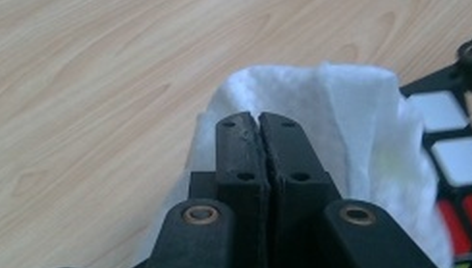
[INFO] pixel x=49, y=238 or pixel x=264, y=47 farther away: pixel x=264, y=47
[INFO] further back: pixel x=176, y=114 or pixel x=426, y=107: pixel x=176, y=114
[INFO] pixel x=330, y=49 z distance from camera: 294 millimeters
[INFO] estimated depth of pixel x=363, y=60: 288 millimeters
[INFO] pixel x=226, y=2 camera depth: 321 millimeters
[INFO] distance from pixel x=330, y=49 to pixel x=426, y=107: 169 millimeters
